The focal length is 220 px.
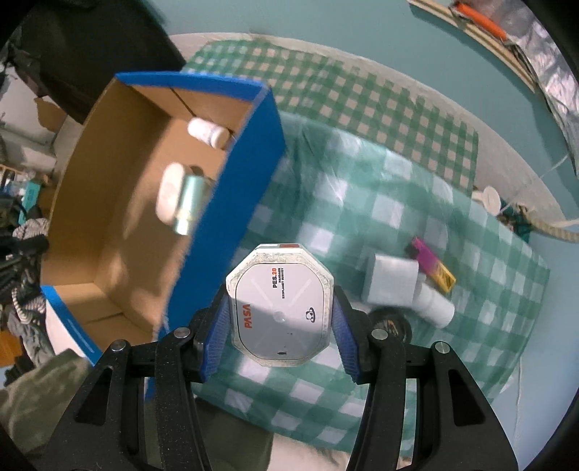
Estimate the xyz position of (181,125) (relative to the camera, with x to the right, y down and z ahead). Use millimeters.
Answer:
(-142, -155, 269)

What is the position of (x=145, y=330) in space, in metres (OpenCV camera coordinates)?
(-0.192, 0.137, 0.253)

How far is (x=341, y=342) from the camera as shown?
83mm

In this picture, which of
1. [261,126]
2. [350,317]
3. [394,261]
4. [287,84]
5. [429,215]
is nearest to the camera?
[350,317]

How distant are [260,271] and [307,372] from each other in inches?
7.62

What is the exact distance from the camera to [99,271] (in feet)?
0.892

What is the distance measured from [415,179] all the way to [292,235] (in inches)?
6.36

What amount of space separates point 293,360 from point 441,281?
20.4cm

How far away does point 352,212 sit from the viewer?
232 mm

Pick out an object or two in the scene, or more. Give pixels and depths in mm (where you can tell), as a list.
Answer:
- white tube (436,306): 183 mm
- white octagonal case (280,306): 99 mm
- grey square block (393,281): 195 mm
- checked cloth (380,188): 229 mm
- white cap (489,198)

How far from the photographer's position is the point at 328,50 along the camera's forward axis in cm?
56.4

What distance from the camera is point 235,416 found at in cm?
22.9

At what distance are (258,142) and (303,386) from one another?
265 mm

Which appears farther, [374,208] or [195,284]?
[374,208]

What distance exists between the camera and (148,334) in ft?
0.826

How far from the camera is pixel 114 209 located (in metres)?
0.275

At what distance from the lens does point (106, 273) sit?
0.269 meters

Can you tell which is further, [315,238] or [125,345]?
[315,238]
